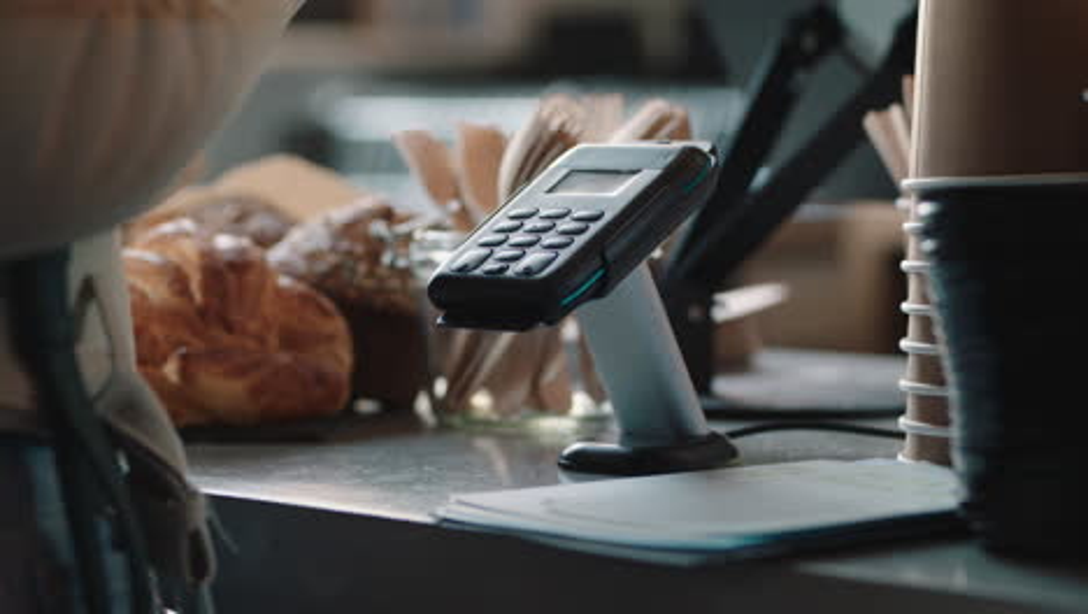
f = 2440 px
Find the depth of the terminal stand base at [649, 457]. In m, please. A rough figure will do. Roughly 1.3 m.
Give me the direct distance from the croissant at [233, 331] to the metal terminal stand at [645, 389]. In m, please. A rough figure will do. Roughly 0.4 m in a straight line.
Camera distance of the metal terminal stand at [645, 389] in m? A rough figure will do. Close to 1.3 m.
